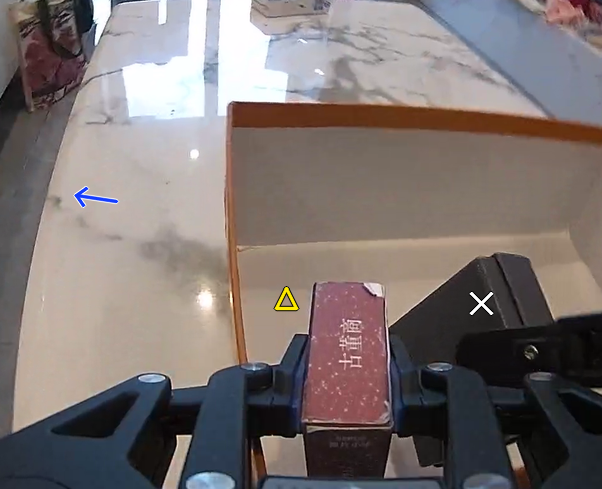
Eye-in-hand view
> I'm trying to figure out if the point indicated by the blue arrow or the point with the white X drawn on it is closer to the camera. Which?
The point with the white X drawn on it
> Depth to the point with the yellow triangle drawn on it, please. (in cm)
Approximately 31 cm
